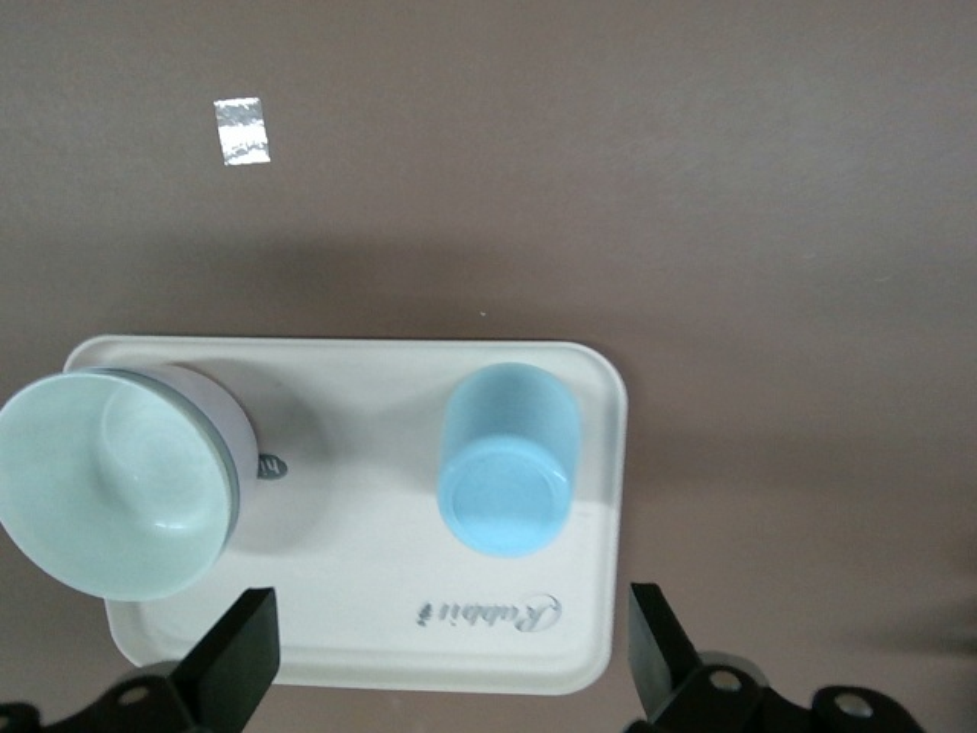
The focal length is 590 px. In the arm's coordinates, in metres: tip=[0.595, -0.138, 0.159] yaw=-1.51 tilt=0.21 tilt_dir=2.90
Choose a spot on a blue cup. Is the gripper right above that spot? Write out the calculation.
Blue cup: at (509, 474)
Where the gripper would land: (479, 471)
Offset right in the image ≈ 0.011 m
Offset up in the image ≈ -0.002 m
Image right, in the arm's axes = (cos(yaw), sin(yaw)) = (cos(-1.51), sin(-1.51)) = (0.061, -0.998)
Image up, in the arm's axes = (-sin(yaw), cos(yaw)) = (0.998, 0.061)
Move = offset right · image right + offset up · image up = 0.011 · (0.061, -0.998) + (-0.002) · (0.998, 0.061) = (-0.001, -0.011) m
Goal = tip + move = (0.595, -0.138) + (-0.001, -0.011) = (0.594, -0.149) m
Length of the move = √((-0.001)² + (-0.011)²) = 0.011 m
Lined up (within 0.02 m)? 0.011 < 0.02, so yes
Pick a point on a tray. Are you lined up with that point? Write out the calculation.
Tray: at (353, 588)
Where the gripper would land: (479, 471)
Offset right in the image ≈ -0.086 m
Offset up in the image ≈ -0.119 m
Image right, in the arm's axes = (cos(yaw), sin(yaw)) = (cos(-1.51), sin(-1.51)) = (0.061, -0.998)
Image up, in the arm's axes = (-sin(yaw), cos(yaw)) = (0.998, 0.061)
Move = offset right · image right + offset up · image up = -0.086 · (0.061, -0.998) + (-0.119) · (0.998, 0.061) = (-0.124, 0.079) m
Goal = tip + move = (0.595, -0.138) + (-0.124, 0.079) = (0.471, -0.059) m
Length of the move = √((-0.124)² + 0.079²) = 0.147 m
Lined up (within 0.02 m)? 0.147 ≥ 0.02, so no
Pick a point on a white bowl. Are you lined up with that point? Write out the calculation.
White bowl: at (115, 481)
Where the gripper would land: (479, 471)
Offset right in the image ≈ -0.200 m
Offset up in the image ≈ -0.035 m
Image right, in the arm's axes = (cos(yaw), sin(yaw)) = (cos(-1.51), sin(-1.51)) = (0.061, -0.998)
Image up, in the arm's axes = (-sin(yaw), cos(yaw)) = (0.998, 0.061)
Move = offset right · image right + offset up · image up = -0.200 · (0.061, -0.998) + (-0.035) · (0.998, 0.061) = (-0.047, 0.197) m
Goal = tip + move = (0.595, -0.138) + (-0.047, 0.197) = (0.548, 0.059) m
Length of the move = √((-0.047)² + 0.197²) = 0.203 m
Lined up (within 0.02 m)? 0.203 ≥ 0.02, so no
